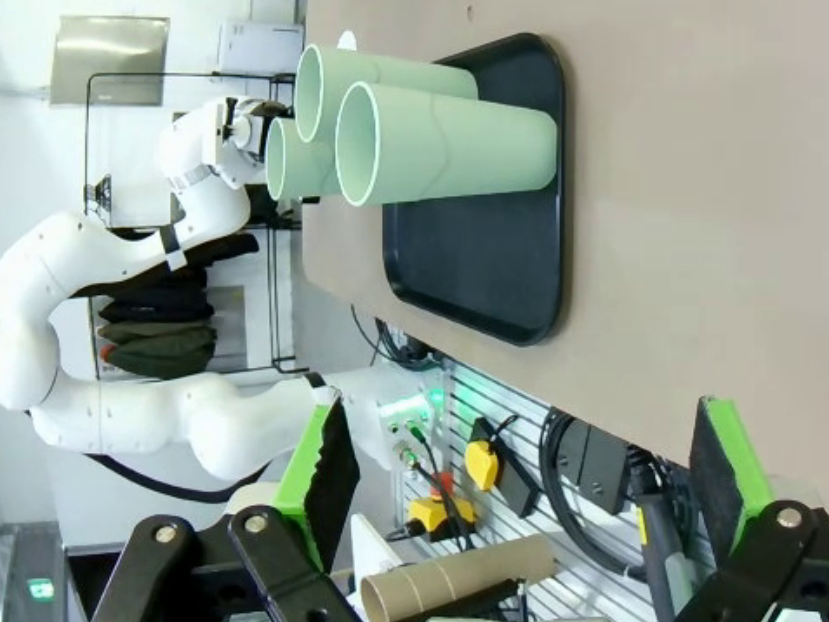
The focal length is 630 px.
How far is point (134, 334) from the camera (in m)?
3.504
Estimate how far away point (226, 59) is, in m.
3.681
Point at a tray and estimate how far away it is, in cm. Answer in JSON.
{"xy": [475, 261], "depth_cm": 61.2}
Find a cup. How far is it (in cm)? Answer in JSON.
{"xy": [409, 145], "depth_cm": 40.8}
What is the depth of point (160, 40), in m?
3.530
